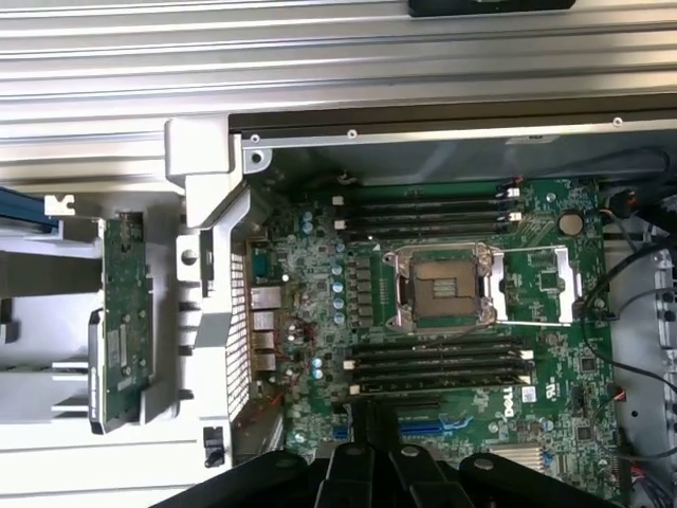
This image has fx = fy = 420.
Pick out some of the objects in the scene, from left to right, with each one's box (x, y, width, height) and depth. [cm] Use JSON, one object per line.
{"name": "blue plastic part", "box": [0, 187, 58, 45], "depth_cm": 29.6}
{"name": "green circuit board card", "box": [89, 213, 63, 220], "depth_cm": 31.2}
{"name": "black plastic part", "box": [203, 427, 22, 41], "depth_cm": 20.7}
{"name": "green computer motherboard", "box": [250, 180, 374, 323], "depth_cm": 35.6}
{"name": "blue plastic part", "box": [252, 253, 17, 25], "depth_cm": 35.4}
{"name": "blue plastic part", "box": [333, 417, 140, 23], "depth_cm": 34.9}
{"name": "black plastic part", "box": [351, 334, 176, 22], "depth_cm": 35.5}
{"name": "black plastic part", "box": [570, 385, 16, 31], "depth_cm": 35.3}
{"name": "black plastic part", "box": [607, 190, 26, 29], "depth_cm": 33.4}

